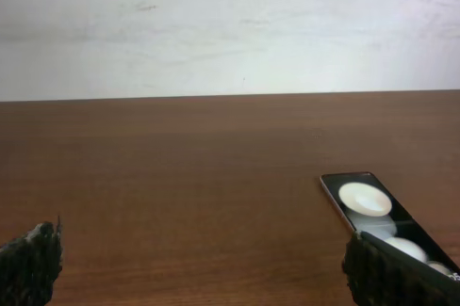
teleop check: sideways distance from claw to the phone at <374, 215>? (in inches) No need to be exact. 7 inches right
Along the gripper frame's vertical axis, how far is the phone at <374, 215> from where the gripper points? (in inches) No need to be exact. 6 inches down
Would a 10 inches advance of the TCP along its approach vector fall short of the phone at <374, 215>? no
